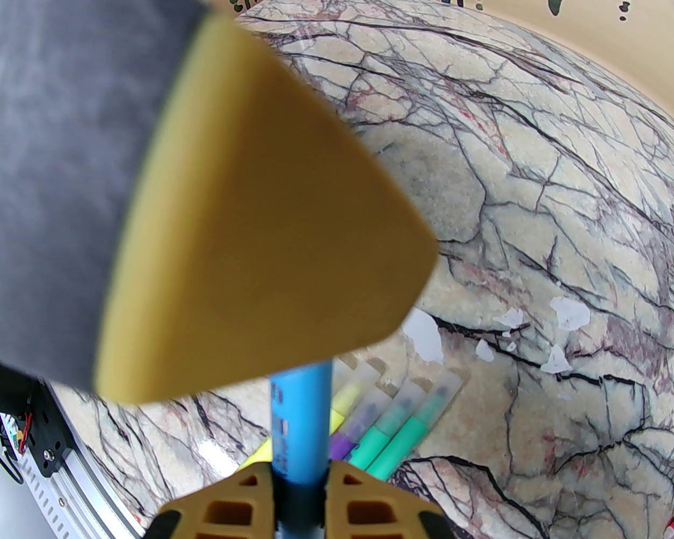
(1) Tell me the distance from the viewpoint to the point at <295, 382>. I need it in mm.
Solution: Roughly 75mm.
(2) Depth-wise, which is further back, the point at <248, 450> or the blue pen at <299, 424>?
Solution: The point at <248, 450>.
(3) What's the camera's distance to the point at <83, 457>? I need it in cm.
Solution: Roughly 22.5cm.
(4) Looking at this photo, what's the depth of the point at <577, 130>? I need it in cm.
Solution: Roughly 27.2cm.
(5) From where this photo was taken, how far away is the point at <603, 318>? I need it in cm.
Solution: Roughly 20.4cm.
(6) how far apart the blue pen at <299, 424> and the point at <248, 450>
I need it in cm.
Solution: Roughly 17.1cm.
